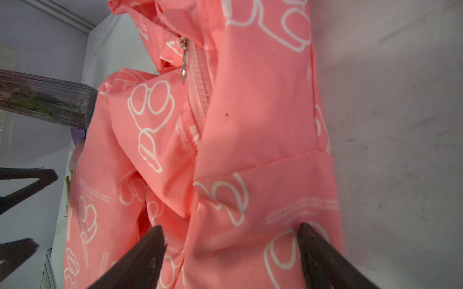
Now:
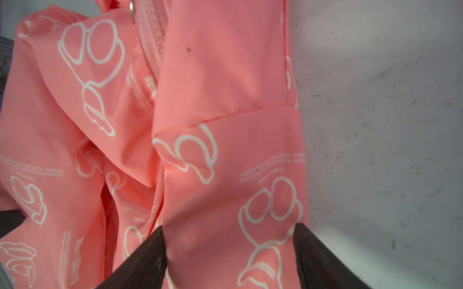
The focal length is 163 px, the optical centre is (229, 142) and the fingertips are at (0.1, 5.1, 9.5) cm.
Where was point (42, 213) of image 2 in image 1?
[92, 231]
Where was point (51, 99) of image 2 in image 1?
[115, 140]
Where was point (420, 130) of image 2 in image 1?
out of view
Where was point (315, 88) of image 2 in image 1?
[348, 133]
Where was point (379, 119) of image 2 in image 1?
[426, 169]
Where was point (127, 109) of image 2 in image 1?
[173, 151]
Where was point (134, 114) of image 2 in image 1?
[178, 155]
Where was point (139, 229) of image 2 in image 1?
[173, 259]
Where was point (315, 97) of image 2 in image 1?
[349, 142]
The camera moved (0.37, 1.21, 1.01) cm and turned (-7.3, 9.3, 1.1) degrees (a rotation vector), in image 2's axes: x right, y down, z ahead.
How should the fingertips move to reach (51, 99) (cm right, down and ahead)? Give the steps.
In image 1: (115, 140)
Lens distortion: small, but non-square pixels can throw off triangulation
Depth ≈ 12.4 cm
Right of the camera ≈ -13.6 cm
Down from the camera ≈ -3.1 cm
From the fingertips = (right, down, depth) - fingertips = (-13.6, -3.1, 12.4) - (0.1, 5.1, 9.5) = (-13.7, -8.2, 2.9) cm
Between the fingers? no
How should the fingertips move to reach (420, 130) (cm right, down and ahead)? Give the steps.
In image 1: out of view, so can't triangulate
Depth ≈ 8.7 cm
Right of the camera = (x - centre x) * depth / focal length = (420 - 229) * 8.7 / 163 = 10.2 cm
Down from the camera = (y - centre y) * depth / focal length = (130 - 142) * 8.7 / 163 = -0.6 cm
From the fingertips = (right, down, depth) - fingertips = (10.2, -0.6, 8.7) - (0.1, 5.1, 9.5) = (10.1, -5.7, -0.8) cm
Between the fingers? no
